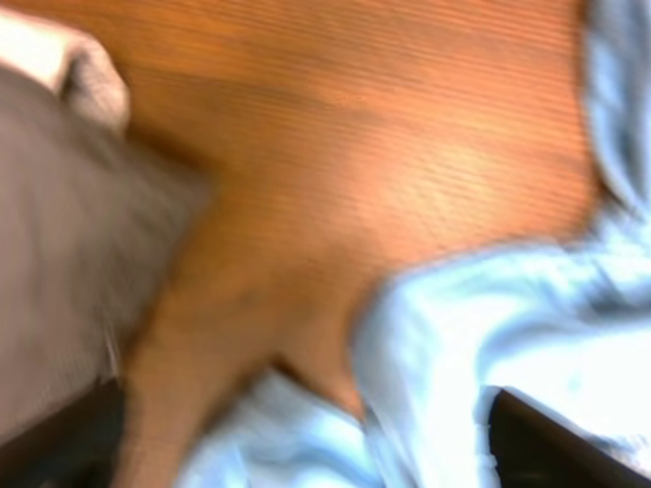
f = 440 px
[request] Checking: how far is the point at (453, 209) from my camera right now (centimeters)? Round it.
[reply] 20cm
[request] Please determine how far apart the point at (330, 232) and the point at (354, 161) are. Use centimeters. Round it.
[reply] 3cm
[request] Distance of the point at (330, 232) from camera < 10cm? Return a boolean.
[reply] false
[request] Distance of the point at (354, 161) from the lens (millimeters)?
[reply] 195mm
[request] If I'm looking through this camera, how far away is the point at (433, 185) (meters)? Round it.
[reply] 0.20m
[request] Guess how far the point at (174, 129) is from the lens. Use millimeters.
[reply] 193mm
